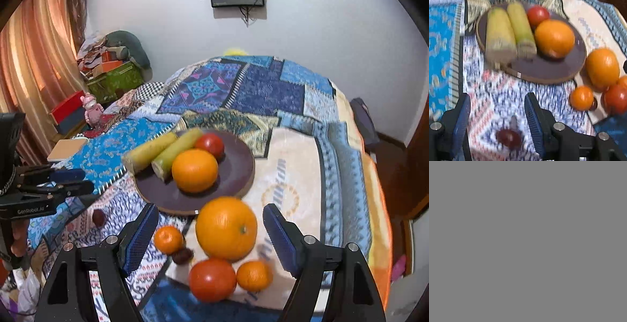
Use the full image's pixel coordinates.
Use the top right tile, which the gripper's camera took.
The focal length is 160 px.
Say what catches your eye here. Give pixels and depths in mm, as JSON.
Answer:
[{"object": "tomato", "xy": [537, 15], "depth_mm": 249}, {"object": "dark brown plate", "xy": [550, 68], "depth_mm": 230}, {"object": "orange", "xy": [554, 37], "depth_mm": 212}]

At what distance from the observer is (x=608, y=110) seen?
22.3 centimetres

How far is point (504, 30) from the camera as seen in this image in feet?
0.62

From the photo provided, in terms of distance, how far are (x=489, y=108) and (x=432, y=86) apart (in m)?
0.08

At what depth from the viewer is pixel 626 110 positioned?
0.21 meters

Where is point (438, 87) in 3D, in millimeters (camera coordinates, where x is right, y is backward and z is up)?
(-112, -172, -12)

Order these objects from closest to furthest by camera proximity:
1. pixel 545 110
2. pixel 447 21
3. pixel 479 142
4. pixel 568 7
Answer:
pixel 545 110 → pixel 479 142 → pixel 447 21 → pixel 568 7

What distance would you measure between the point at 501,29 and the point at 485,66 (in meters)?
0.06

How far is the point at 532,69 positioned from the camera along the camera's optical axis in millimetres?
218

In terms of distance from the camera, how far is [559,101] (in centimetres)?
21.2

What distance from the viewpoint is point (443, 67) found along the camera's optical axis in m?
0.19

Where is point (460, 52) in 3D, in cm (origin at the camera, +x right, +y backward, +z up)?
(-10.1, -21.5, 4.2)

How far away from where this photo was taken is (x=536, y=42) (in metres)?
0.22

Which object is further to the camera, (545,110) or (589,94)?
(589,94)

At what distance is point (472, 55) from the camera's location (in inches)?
8.44

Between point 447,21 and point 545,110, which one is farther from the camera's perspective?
point 447,21

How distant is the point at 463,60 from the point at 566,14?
257 millimetres

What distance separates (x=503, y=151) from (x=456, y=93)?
93mm
